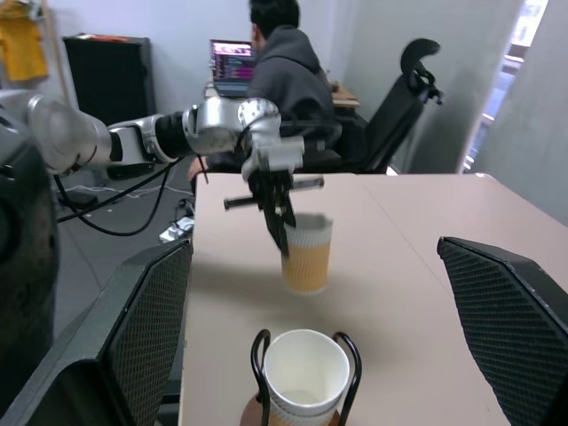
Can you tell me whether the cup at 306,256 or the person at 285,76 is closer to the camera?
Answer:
the cup
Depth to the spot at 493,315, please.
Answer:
79 millimetres
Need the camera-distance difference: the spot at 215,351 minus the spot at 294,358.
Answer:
85 millimetres
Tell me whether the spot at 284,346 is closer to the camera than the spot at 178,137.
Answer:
yes
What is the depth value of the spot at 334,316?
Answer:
455 millimetres
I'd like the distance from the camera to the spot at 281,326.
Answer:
438 millimetres
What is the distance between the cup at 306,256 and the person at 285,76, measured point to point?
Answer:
956 millimetres
